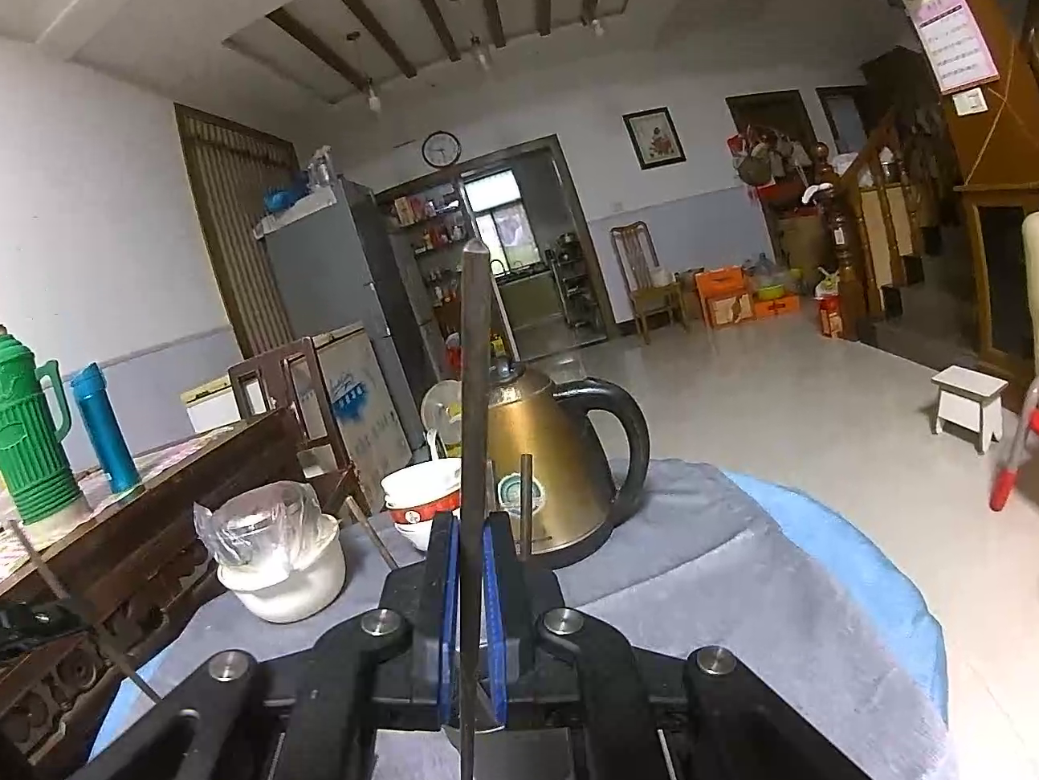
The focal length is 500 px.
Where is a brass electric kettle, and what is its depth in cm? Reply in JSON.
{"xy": [578, 504], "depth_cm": 51.8}
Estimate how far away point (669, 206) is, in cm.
412.2
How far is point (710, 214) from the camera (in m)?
4.07
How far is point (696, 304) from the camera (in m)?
3.97
